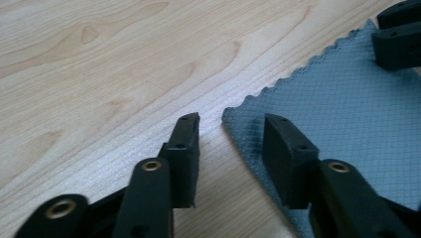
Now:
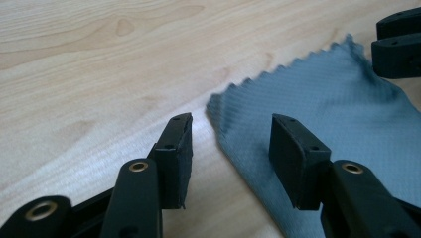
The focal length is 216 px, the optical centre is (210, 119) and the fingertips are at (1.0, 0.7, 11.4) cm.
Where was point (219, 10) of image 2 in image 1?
[184, 4]
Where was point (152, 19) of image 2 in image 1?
[116, 22]
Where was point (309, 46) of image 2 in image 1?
[280, 28]
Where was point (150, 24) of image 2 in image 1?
[114, 27]
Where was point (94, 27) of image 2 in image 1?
[59, 38]
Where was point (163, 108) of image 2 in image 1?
[128, 111]
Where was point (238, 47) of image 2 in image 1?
[204, 39]
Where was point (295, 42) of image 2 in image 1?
[264, 26]
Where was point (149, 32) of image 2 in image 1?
[113, 36]
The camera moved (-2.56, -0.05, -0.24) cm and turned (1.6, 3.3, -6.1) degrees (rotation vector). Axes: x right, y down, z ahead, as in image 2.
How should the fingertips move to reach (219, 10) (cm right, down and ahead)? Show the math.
Same point in image 1: (184, 4)
Lens distortion: small
With the camera's turn undone = (184, 4) rotated by (-1.6, -3.3, 6.1) degrees = (184, 8)
Disparity in x = 184 - 219 = -35 px
Pixels from centre = 184 - 210 = -26 px
Depth = (focal length * move right - pixels from centre * move ahead) / disparity = (216 * (-2.56) - (-26) * (-0.24)) / (-35) = (-552.96 - 6.24) / (-35) = -559.2 / (-35) = 16.0 cm
Right of the camera = (x - centre x) * depth / focal length = (219 - 210) * 16.0 / 216 = 0.7 cm
Down from the camera = (y - centre y) * depth / focal length = (10 - 119) * 16.0 / 216 = -8.1 cm
Offset = (right, down, depth) - fingertips = (0.7, -8.1, 16.0) - (1.0, 0.7, 11.4) = (-0.3, -8.8, 4.6) cm
Is that point where the fingertips would close? no
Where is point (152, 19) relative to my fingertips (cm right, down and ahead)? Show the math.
Same point in image 1: (116, 22)
Lens distortion: small
With the camera's turn undone = (116, 22) rotated by (-1.6, -3.3, 6.1) degrees = (113, 17)
Disparity in x = 113 - 152 = -39 px
Pixels from centre = 113 - 210 = -97 px
Depth = (focal length * move right - pixels from centre * move ahead) / disparity = (216 * (-2.56) - (-97) * (-0.24)) / (-39) = (-552.96 - 23.28) / (-39) = -576.24 / (-39) = 14.8 cm
Right of the camera = (x - centre x) * depth / focal length = (152 - 210) * 14.8 / 216 = -4.0 cm
Down from the camera = (y - centre y) * depth / focal length = (19 - 119) * 14.8 / 216 = -6.9 cm
Offset = (right, down, depth) - fingertips = (-4.0, -6.9, 14.8) - (1.0, 0.7, 11.4) = (-5.0, -7.6, 3.4) cm
Is that point where the fingertips would close? no
